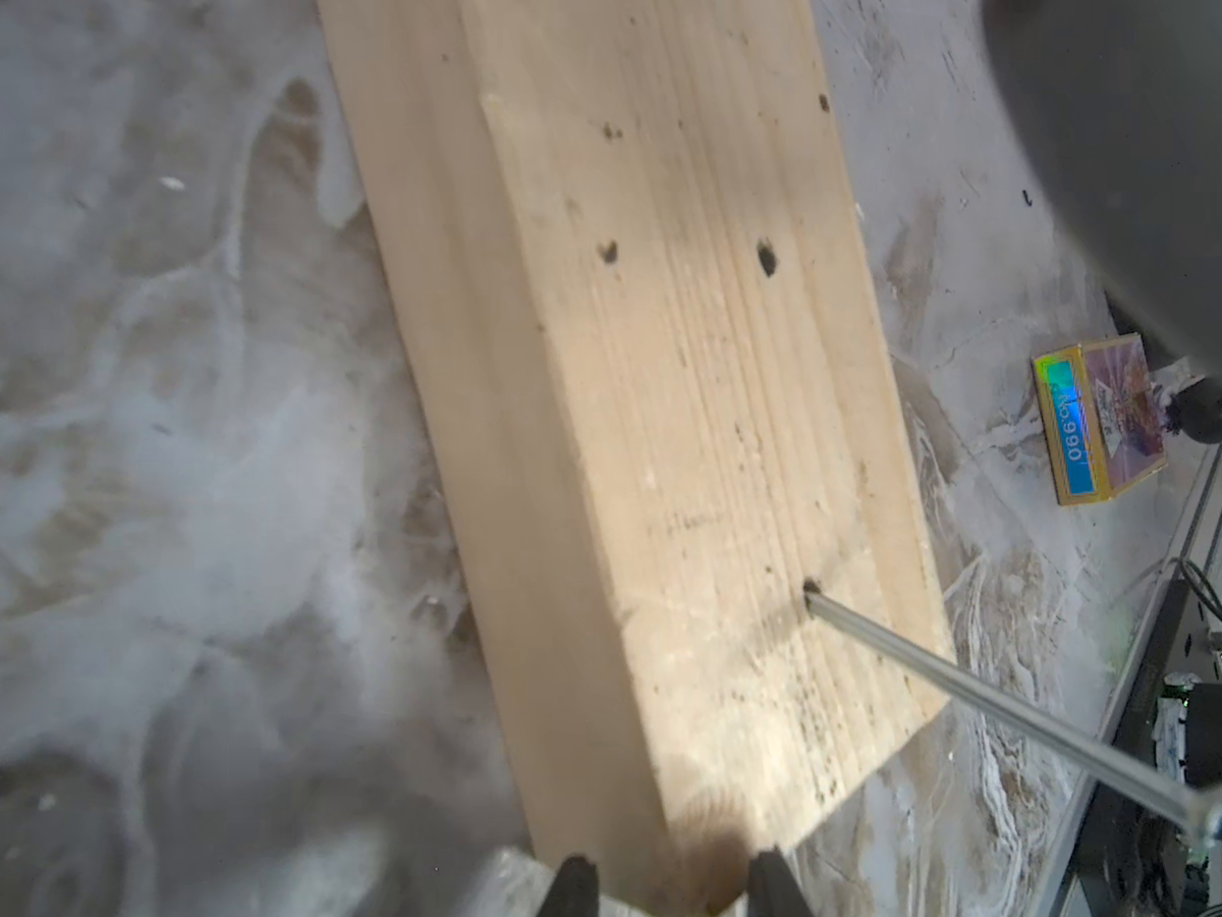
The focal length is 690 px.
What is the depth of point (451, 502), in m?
0.110
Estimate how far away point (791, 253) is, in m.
0.118
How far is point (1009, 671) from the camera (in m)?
0.239
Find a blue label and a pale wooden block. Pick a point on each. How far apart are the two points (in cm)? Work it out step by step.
Blue label: pixel (1073, 429), depth ≈ 27.6 cm
Pale wooden block: pixel (637, 311), depth ≈ 9.4 cm
Offset across the image ≈ 16.7 cm
Depth offset = 27.6 - 9.4 = 18.2 cm
Distance = √(offset across the image² + depth offset²) = √(16.7² + 18.2²) = 24.7 cm
